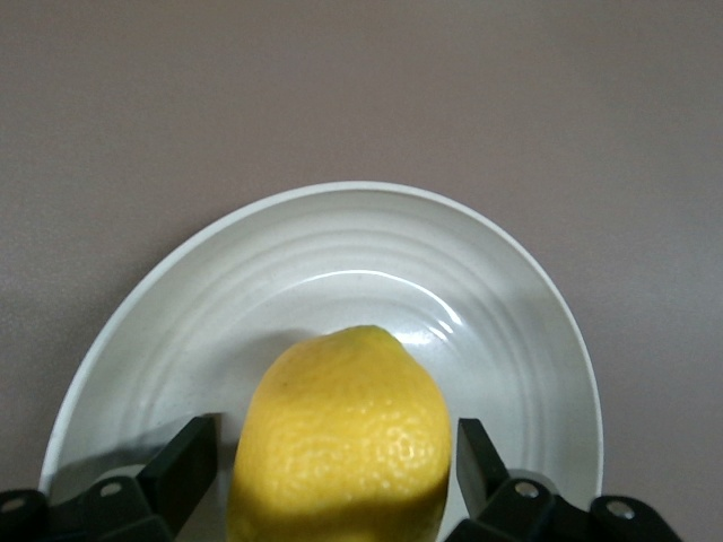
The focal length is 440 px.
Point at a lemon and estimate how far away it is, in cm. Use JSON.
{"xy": [338, 442], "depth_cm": 10.2}
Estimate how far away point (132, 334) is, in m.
0.125
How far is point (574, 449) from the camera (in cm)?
18.0
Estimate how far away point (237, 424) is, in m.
0.145
